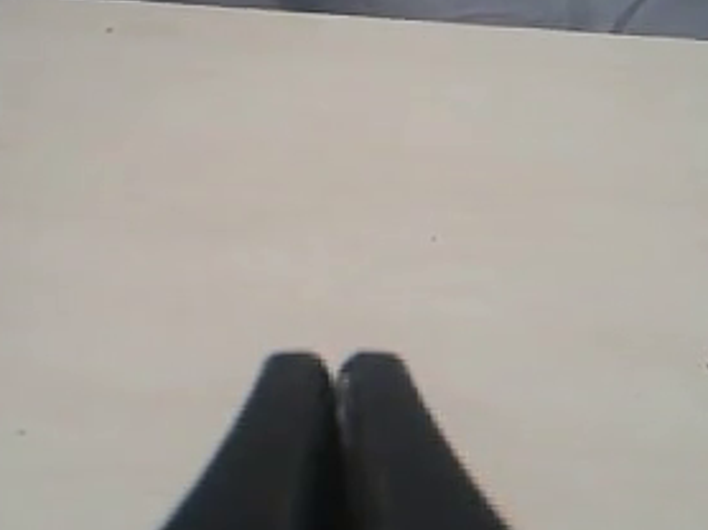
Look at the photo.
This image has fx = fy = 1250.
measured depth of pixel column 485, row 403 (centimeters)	43.0
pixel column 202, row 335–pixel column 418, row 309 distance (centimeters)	8.1
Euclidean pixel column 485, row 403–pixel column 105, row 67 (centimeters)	29.7
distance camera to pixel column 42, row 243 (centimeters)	49.4
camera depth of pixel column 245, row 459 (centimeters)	9.6
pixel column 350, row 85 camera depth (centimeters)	62.3
